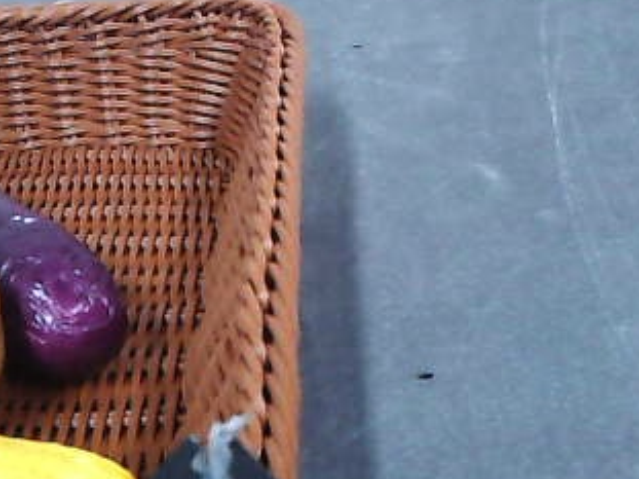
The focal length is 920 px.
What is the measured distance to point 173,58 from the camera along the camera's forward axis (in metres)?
0.372

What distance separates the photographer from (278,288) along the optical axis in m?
0.233

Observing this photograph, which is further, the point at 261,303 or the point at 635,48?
the point at 635,48

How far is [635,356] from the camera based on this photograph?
0.303 metres

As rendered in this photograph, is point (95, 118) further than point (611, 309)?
Yes

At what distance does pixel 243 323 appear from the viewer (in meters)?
0.220

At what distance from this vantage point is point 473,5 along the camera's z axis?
517 mm

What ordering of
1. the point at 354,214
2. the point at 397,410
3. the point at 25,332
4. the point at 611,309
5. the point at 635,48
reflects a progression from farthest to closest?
the point at 635,48 → the point at 354,214 → the point at 611,309 → the point at 397,410 → the point at 25,332

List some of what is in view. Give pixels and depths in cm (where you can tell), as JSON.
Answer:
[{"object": "basket", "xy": [247, 179]}, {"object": "eggplant", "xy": [5, 255], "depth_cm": 25.8}]

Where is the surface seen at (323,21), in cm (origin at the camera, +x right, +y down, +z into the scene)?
(0.2, -11.8, 50.9)

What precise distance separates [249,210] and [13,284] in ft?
0.234

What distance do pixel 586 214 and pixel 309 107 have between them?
137 mm

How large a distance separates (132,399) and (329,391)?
0.203ft

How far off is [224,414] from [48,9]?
0.225m

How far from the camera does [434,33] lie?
0.492 m

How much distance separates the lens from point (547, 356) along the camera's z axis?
0.303m

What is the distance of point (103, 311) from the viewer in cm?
25.5

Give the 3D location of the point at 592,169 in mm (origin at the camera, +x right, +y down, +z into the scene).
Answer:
(108, -28, 387)
